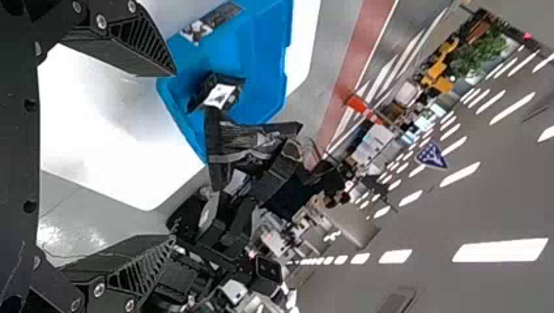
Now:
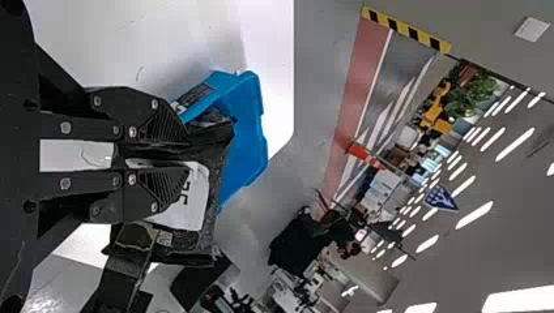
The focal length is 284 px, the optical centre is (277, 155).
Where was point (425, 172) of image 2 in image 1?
[417, 131]
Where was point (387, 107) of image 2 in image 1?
[391, 60]
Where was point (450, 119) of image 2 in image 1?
[451, 78]
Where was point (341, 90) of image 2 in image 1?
[348, 37]
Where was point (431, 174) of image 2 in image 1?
[423, 132]
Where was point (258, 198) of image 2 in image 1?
hidden
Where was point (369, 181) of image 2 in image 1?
[362, 136]
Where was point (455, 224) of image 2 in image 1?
[439, 182]
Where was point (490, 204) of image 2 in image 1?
[477, 165]
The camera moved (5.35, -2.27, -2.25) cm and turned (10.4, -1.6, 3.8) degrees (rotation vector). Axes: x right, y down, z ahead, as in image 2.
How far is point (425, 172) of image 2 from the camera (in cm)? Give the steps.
Match in image 1: (417, 131)
Lens distortion: small
With the camera's turn undone = (417, 131) rotated by (-10.4, 1.6, -3.8) degrees = (427, 173)
Shift in x = 427 - 425 = 2 px, too small to triangulate
Estimated depth ≈ 877.0 cm
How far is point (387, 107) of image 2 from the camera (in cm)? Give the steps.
Match in image 1: (391, 60)
Lens distortion: small
With the camera's turn undone = (391, 60) rotated by (-10.4, 1.6, -3.8) degrees = (390, 107)
Shift in x = 390 - 387 = 3 px, too small to triangulate
Estimated depth ≈ 562.6 cm
